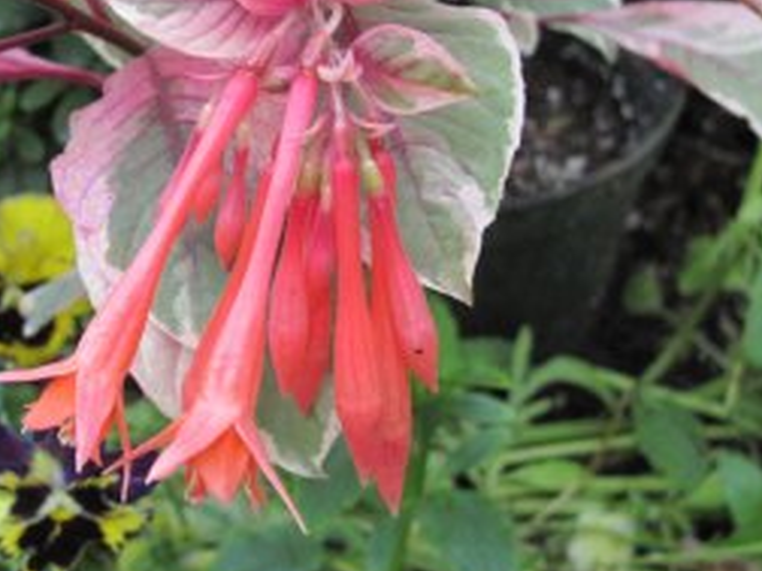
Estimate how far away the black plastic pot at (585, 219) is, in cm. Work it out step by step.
Edge pixels: (625, 54), (508, 335)
Physical span ≈ 7.2 cm
Span in the image = √((625 − 508)² + (335 − 54)²) = 304 px
Focal length ≈ 1990 px
Distance = focal length × physical span / span in the image = 1990 × 7.2 / 304 = 47.1 cm
